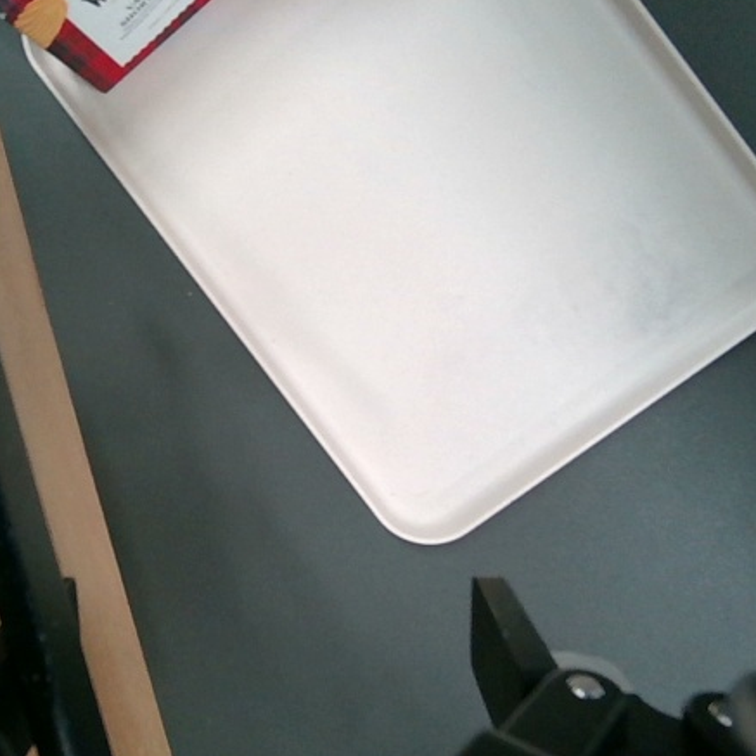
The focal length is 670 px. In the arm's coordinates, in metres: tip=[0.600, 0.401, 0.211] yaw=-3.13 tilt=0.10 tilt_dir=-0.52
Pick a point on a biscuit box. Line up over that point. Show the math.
Biscuit box: pixel (101, 6)
Going straight down, the gripper lands at: (329, 422)
Gap right in the image ~ -0.099 m
Gap up in the image ~ 0.207 m
Image right, in the arm's axes = (cos(yaw), sin(yaw)) = (cos(-3.13), sin(-3.13)) = (-1.000, -0.012)
Image up, in the arm's axes = (-sin(yaw), cos(yaw)) = (0.012, -1.000)
Move = gap right * image right + gap up * image up = -0.099 * (-1.000, -0.012) + 0.207 * (0.012, -1.000) = (0.101, -0.206) m
Goal = tip + move = (0.600, 0.401) + (0.101, -0.206) = (0.701, 0.195) m
Distance to move = sqrt(0.101**2 + (-0.206)**2) = 0.229 m
Lined up to begin with (within 0.02 m)? 0.229 >= 0.02, so no
